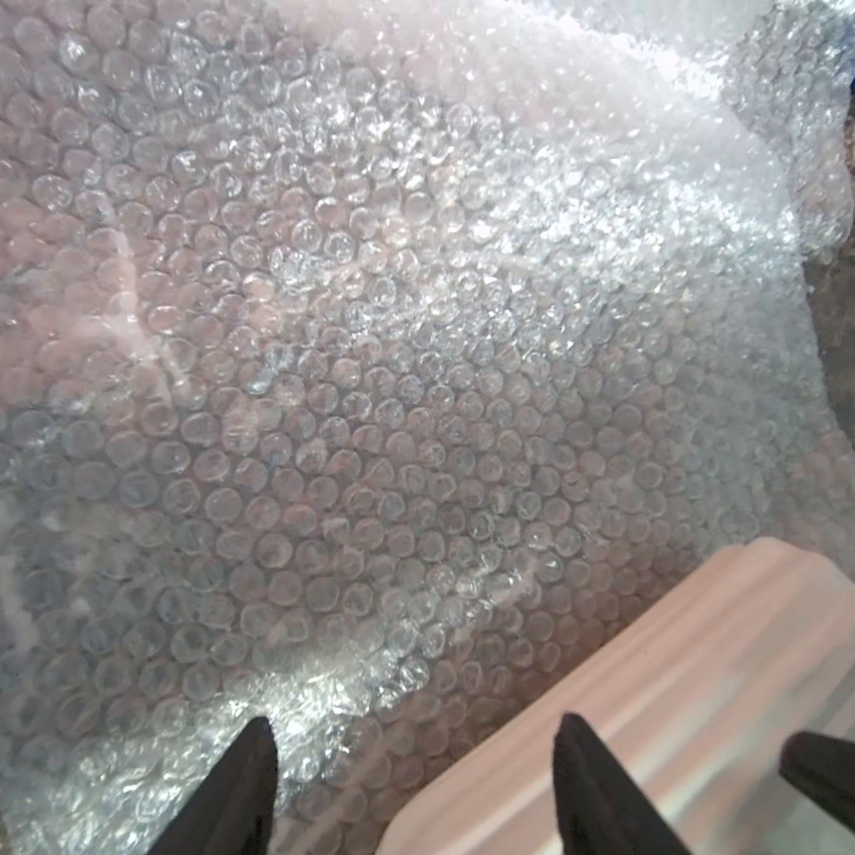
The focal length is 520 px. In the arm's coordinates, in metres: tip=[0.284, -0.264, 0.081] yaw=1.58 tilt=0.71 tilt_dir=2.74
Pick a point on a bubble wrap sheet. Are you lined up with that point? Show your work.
Bubble wrap sheet: at (328, 361)
Where the gripper would land if lowered straight down: (343, 665)
Offset right in the image ≈ -0.008 m
Offset up in the image ≈ 0.086 m
Image right, in the arm's axes = (cos(yaw), sin(yaw)) = (cos(1.58), sin(1.58)) = (-0.009, 1.000)
Image up, in the arm's axes = (-sin(yaw), cos(yaw)) = (-1.000, -0.009)
Move = offset right * image right + offset up * image up = -0.008 * (-0.009, 1.000) + 0.086 * (-1.000, -0.009) = (-0.086, -0.009) m
Target = tip + move = (0.284, -0.264) + (-0.086, -0.009) = (0.198, -0.273) m
Distance to move = sqrt((-0.086)^2 + (-0.009)^2) = 0.086 m
Lined up (within 0.02 m)? 0.086 >= 0.02, so no
